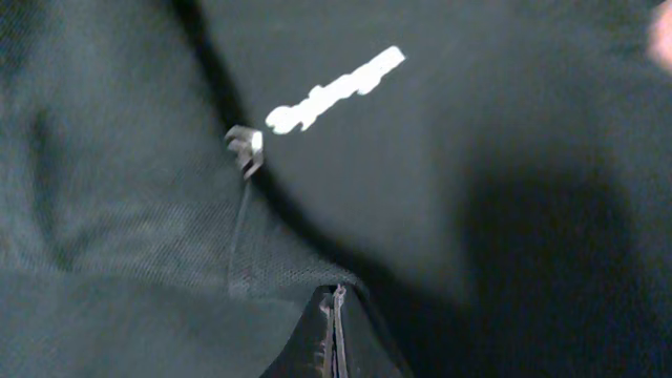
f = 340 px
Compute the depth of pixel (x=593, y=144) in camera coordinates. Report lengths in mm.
Roughly 128 mm from the viewpoint.
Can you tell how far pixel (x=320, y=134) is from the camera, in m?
It's 0.13 m away.
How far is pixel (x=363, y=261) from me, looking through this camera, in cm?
Somewhere near 11 cm.
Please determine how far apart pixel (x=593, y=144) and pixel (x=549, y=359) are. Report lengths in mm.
~81 mm
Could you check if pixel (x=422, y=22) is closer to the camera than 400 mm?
Yes.
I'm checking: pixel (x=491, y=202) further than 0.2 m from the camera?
No.
